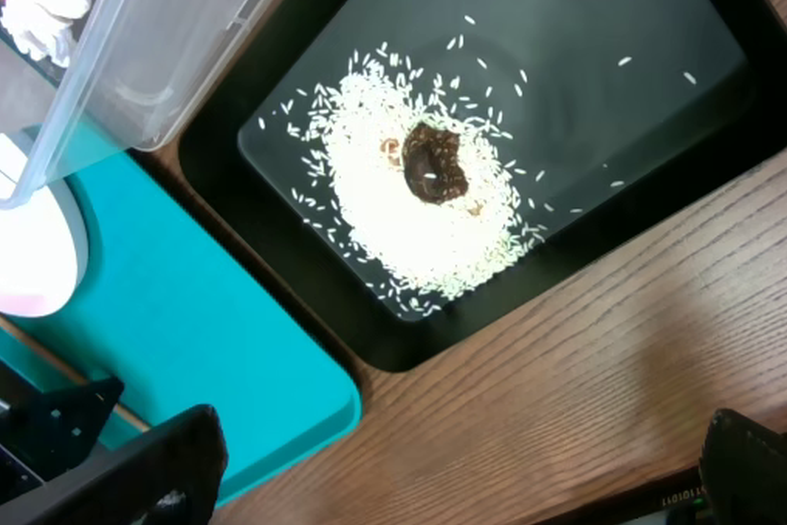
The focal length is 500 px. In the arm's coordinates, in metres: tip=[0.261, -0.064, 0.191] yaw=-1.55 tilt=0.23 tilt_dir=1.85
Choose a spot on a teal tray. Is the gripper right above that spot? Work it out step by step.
Teal tray: at (171, 322)
Spot straight below the gripper: (546, 146)
Gap right in the image ≈ -0.286 m
Gap up in the image ≈ -0.165 m
Image right, in the arm's axes = (cos(yaw), sin(yaw)) = (cos(-1.55), sin(-1.55)) = (0.021, -1.000)
Image up, in the arm's axes = (-sin(yaw), cos(yaw)) = (1.000, 0.021)
Move = gap right * image right + gap up * image up = -0.286 * (0.021, -1.000) + (-0.165) * (1.000, 0.021) = (-0.171, 0.283) m
Target = tip + move = (0.261, -0.064) + (-0.171, 0.283) = (0.090, 0.219) m
Length of the move = sqrt((-0.171)^2 + 0.283^2) = 0.331 m
Lined up (within 0.02 m)? 0.331 >= 0.02, so no
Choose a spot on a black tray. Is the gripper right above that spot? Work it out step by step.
Black tray: at (724, 130)
Spot straight below the gripper: (546, 146)
Gap right in the image ≈ 0.083 m
Gap up in the image ≈ 0.014 m
Image right, in the arm's axes = (cos(yaw), sin(yaw)) = (cos(-1.55), sin(-1.55)) = (0.021, -1.000)
Image up, in the arm's axes = (-sin(yaw), cos(yaw)) = (1.000, 0.021)
Move = gap right * image right + gap up * image up = 0.083 * (0.021, -1.000) + 0.014 * (1.000, 0.021) = (0.016, -0.083) m
Target = tip + move = (0.261, -0.064) + (0.016, -0.083) = (0.277, -0.147) m
Length of the move = sqrt(0.016^2 + (-0.083)^2) = 0.085 m
Lined up (within 0.02 m)? 0.085 >= 0.02, so no
